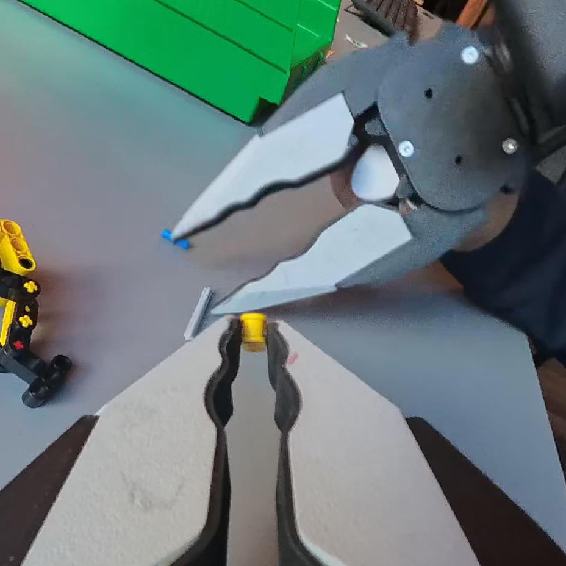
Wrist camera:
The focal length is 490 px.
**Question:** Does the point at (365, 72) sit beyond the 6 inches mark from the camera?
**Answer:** Yes

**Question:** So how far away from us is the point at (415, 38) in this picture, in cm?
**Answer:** I'd say 109.6 centimeters.

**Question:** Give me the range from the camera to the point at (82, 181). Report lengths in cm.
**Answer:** The camera is 29.4 centimeters from the point at (82, 181).

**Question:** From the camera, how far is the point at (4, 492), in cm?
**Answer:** The camera is 7.2 centimeters from the point at (4, 492).

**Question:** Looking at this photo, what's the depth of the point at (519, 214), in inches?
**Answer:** Somewhere near 12.8 inches.

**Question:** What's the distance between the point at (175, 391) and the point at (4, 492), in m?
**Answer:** Around 0.036 meters.

